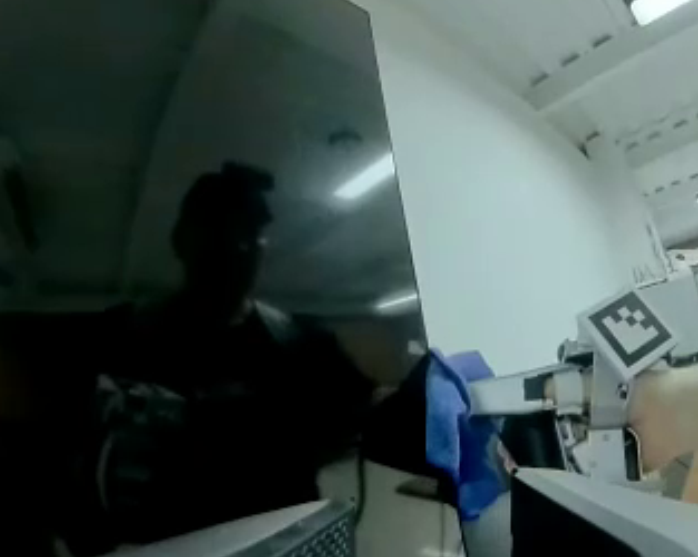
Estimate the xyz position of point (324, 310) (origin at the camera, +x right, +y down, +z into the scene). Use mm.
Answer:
(-15, 20, 212)

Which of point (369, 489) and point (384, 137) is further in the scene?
point (384, 137)

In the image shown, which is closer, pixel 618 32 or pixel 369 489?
pixel 369 489

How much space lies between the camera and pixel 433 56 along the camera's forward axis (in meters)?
1.320

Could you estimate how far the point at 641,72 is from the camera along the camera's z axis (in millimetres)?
1572

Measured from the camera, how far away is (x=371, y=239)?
0.836 ft

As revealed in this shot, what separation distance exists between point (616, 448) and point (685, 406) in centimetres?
6.4

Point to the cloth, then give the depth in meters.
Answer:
(460,422), 0.233 meters

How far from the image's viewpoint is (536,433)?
236 millimetres

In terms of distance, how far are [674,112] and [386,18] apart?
100.82 inches

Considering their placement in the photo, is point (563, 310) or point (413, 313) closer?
point (413, 313)

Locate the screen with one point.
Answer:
[47,270]

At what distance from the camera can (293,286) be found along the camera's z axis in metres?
0.206

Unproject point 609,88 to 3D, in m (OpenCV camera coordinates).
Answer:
(1.711, -1.410, 1.763)

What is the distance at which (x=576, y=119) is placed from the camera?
2115 millimetres

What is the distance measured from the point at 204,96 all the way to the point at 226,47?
0.057m

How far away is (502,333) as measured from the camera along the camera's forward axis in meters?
0.958

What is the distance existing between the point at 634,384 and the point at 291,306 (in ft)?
0.819

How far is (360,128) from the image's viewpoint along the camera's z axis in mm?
288
